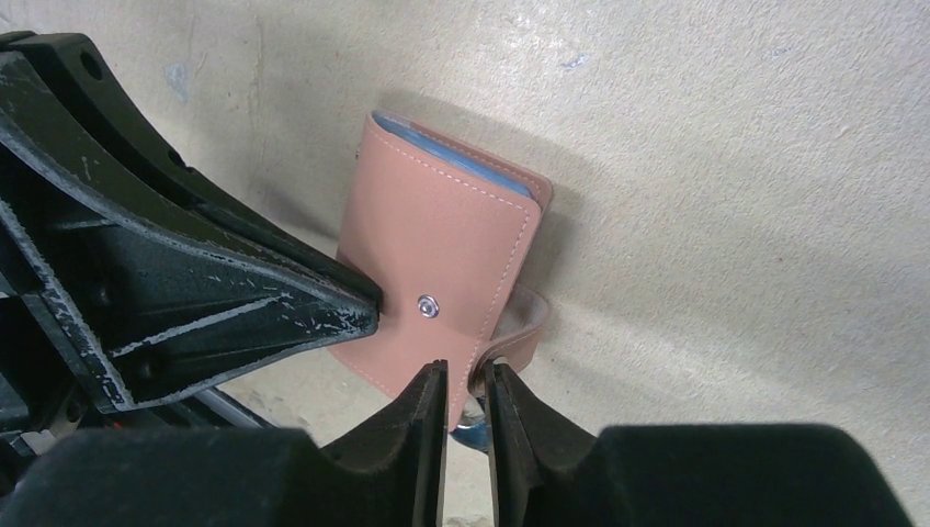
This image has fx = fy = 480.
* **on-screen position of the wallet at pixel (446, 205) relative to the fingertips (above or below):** above
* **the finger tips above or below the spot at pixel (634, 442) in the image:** above
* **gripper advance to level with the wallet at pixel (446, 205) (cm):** 4.3
